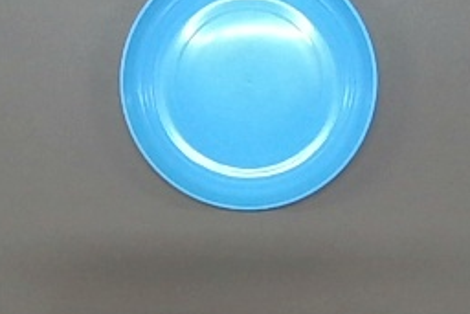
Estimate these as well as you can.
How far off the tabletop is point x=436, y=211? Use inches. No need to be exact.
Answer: 0
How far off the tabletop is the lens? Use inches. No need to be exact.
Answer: 23
